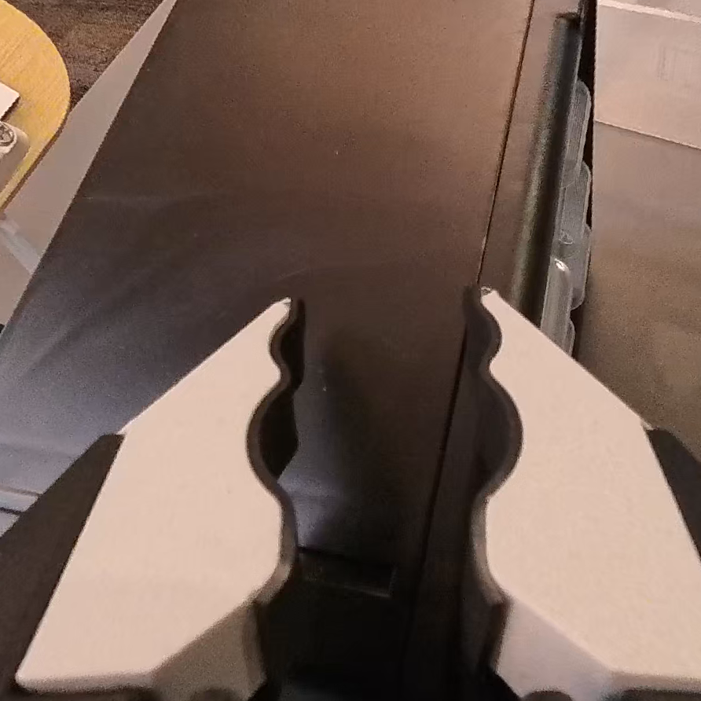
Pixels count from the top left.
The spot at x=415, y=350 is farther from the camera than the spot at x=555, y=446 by 6 centimeters.
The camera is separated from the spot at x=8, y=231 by 39 centimeters.
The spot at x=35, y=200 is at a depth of 60 centimeters.
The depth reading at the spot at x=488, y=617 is 7 centimeters.
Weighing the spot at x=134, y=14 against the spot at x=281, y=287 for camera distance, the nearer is the spot at x=281, y=287.
